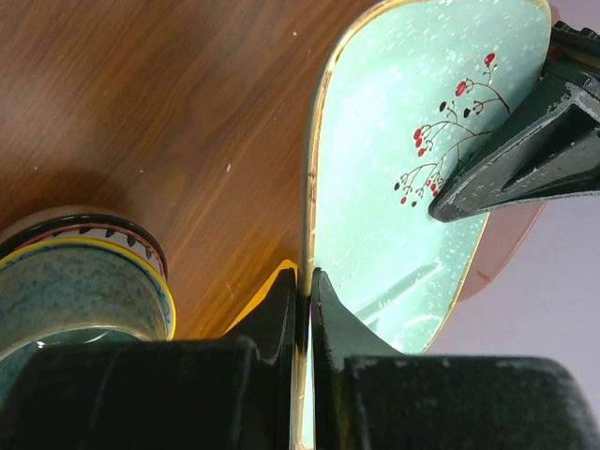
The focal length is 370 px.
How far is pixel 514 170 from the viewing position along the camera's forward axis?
0.565ft

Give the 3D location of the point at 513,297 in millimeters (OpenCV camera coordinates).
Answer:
(370, 120, 658)

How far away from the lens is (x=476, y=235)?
21.2 centimetres

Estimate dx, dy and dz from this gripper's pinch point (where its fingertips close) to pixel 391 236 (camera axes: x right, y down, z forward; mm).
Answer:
(44, -15, 39)

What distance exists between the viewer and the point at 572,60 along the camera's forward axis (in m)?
0.152

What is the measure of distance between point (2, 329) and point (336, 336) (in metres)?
0.192

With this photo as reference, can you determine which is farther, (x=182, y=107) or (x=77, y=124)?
(x=182, y=107)

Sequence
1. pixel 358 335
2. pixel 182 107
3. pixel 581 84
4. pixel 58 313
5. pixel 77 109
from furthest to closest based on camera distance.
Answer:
pixel 182 107 → pixel 77 109 → pixel 58 313 → pixel 581 84 → pixel 358 335

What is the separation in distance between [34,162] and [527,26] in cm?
32.3

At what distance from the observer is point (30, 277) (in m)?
0.203

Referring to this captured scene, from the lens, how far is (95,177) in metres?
0.308

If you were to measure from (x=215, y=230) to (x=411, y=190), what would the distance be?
11.09 inches

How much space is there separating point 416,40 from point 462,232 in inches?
4.72

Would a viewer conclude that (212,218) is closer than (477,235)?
No

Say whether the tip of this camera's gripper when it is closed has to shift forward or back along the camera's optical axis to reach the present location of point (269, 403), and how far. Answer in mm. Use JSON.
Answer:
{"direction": "back", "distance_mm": 94}

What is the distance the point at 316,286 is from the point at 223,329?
404mm

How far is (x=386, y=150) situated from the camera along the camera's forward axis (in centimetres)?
15.1

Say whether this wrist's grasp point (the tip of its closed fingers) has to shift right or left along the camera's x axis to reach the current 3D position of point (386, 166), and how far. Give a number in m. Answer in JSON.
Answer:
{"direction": "right", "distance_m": 0.035}

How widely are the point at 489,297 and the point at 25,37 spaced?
72.6 cm

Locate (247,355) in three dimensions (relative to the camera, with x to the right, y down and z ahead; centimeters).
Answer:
(-0.7, 1.4, 4.1)

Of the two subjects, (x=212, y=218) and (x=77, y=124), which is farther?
(x=212, y=218)

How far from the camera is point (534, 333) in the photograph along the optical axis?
617 mm

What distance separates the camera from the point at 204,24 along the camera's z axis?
312mm

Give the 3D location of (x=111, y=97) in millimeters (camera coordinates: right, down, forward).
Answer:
(-156, -106, 291)

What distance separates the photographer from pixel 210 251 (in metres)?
0.419

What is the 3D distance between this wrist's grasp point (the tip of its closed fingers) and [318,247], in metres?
0.015

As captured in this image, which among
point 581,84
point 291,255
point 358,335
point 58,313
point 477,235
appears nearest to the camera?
point 358,335
